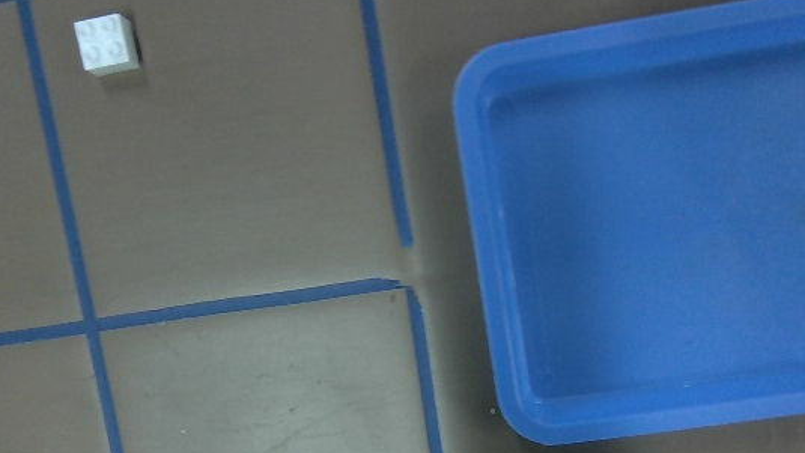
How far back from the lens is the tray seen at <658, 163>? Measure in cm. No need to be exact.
47 cm
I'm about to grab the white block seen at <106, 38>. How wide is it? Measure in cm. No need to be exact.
4 cm
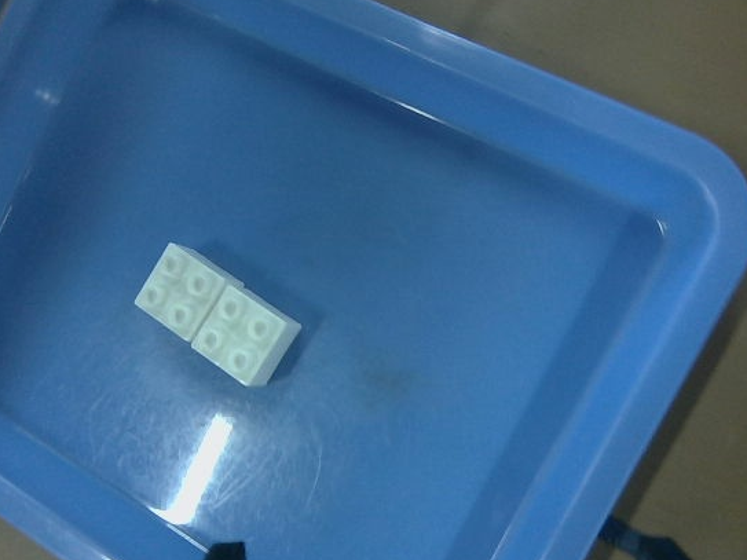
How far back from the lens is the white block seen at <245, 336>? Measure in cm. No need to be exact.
27 cm
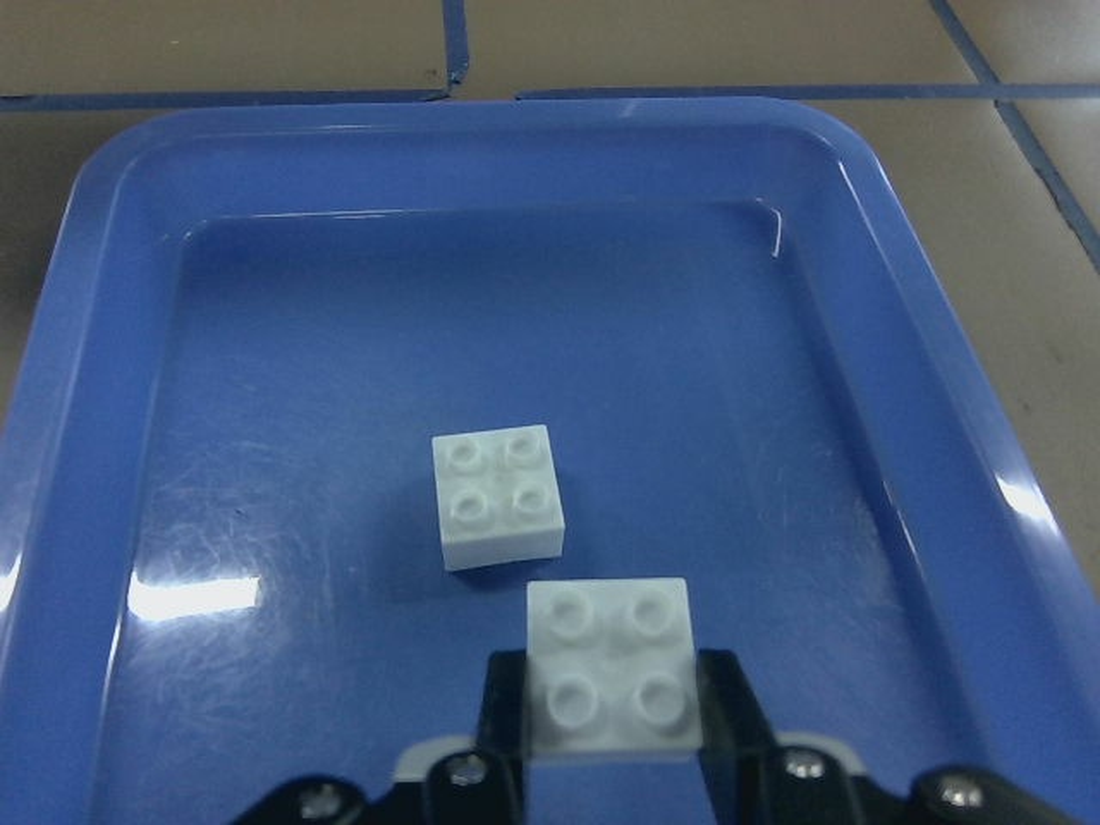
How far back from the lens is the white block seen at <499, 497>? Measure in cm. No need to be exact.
21 cm
